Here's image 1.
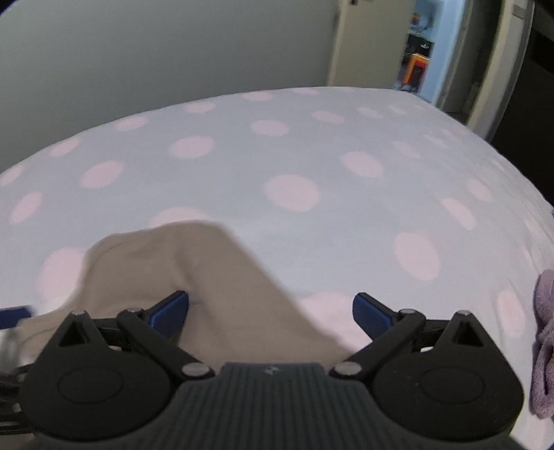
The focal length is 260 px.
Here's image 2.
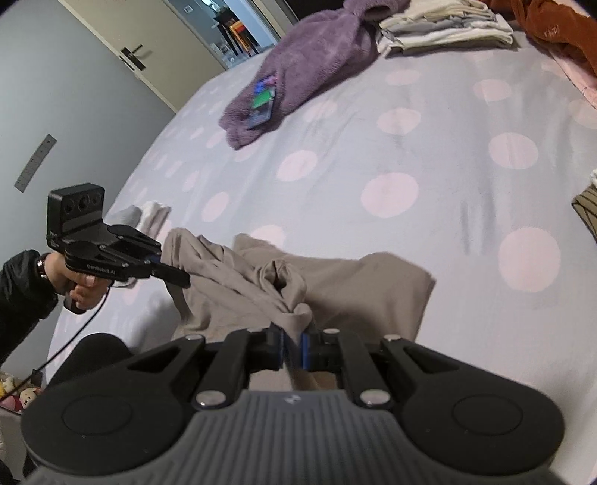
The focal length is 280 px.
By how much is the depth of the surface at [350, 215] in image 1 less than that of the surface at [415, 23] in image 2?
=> 9.1 cm
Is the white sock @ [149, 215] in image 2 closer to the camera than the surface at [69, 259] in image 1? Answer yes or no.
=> no
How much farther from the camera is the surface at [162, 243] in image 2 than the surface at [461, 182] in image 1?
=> 16.5 cm
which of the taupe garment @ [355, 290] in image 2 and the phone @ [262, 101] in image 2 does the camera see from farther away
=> the phone
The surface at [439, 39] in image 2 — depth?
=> 40.0 cm
